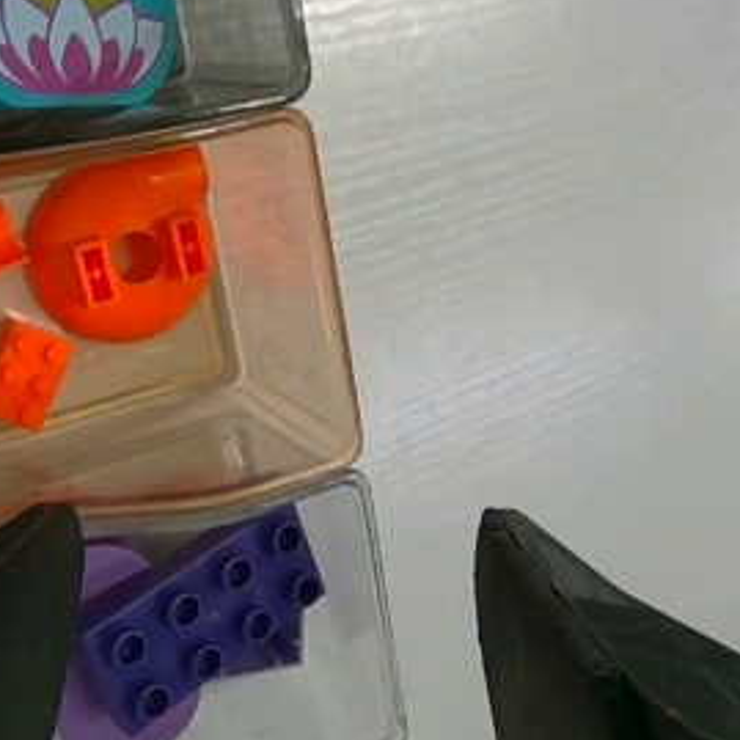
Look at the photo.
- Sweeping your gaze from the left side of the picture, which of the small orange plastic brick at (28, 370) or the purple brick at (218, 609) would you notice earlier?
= the small orange plastic brick
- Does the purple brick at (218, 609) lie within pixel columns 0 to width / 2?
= yes
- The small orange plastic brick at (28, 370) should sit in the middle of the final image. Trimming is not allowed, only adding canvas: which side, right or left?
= left
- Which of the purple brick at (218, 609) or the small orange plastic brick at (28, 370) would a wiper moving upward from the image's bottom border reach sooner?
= the purple brick
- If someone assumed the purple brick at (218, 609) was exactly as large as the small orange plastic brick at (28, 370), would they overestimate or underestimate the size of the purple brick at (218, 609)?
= underestimate
